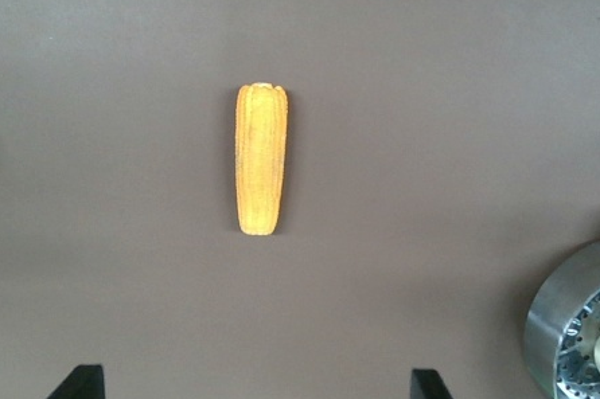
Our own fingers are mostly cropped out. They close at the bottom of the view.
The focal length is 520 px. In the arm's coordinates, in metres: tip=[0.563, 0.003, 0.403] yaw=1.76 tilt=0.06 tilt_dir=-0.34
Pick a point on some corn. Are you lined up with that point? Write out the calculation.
Corn: at (261, 102)
Going straight down, the gripper lands at: (294, 183)
Gap right in the image ≈ -0.029 m
Gap up in the image ≈ 0.086 m
Image right, in the arm's axes = (cos(yaw), sin(yaw)) = (cos(1.76), sin(1.76)) = (-0.188, 0.982)
Image up, in the arm's axes = (-sin(yaw), cos(yaw)) = (-0.982, -0.188)
Move = gap right × image right + gap up × image up = -0.029 × (-0.188, 0.982) + 0.086 × (-0.982, -0.188) = (-0.079, -0.045) m
New position = tip + move = (0.563, 0.003) + (-0.079, -0.045) = (0.484, -0.042) m
Length of the move = √((-0.079)² + (-0.045)²) = 0.091 m
Lined up (within 0.02 m)? 0.091 ≥ 0.02, so no
